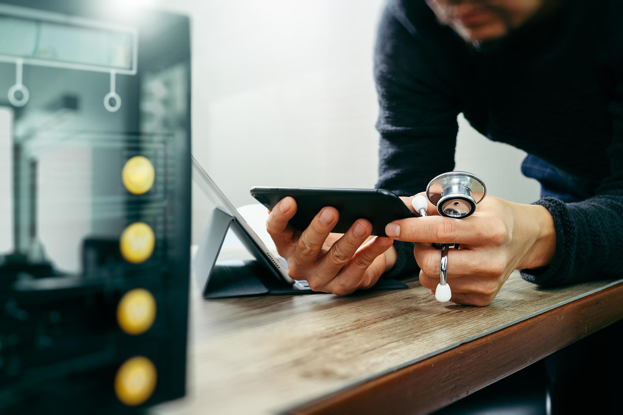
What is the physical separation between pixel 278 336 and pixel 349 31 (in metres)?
2.09

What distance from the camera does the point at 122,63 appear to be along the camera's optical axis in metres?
0.22

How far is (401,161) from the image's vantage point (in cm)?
83

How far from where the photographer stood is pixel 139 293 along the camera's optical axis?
0.24m

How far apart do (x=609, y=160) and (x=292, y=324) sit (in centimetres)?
74

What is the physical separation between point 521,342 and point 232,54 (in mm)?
2508

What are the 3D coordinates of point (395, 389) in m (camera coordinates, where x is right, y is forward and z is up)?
(0.05, 0.25, -0.12)

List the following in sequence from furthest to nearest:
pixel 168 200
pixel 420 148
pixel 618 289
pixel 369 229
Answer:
pixel 420 148
pixel 618 289
pixel 369 229
pixel 168 200

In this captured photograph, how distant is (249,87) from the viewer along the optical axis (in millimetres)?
2484

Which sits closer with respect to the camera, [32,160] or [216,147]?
[32,160]

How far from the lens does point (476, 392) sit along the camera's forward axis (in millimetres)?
615

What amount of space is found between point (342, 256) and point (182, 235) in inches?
9.4

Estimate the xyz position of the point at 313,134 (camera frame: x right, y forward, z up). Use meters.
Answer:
(0.01, 2.25, 0.43)

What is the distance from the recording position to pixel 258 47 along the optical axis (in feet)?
7.93

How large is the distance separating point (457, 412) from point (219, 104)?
238cm

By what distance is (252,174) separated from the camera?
2484mm

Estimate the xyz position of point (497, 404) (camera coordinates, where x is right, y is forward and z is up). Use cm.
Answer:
(29, 61, -31)

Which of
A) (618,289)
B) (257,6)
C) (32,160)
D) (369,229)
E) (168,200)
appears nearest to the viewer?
(32,160)

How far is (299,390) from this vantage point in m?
0.22

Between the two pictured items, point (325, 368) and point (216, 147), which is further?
point (216, 147)

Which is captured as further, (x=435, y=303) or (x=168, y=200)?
(x=435, y=303)

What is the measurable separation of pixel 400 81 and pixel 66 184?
0.79 meters

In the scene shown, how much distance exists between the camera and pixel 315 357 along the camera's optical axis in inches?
10.6
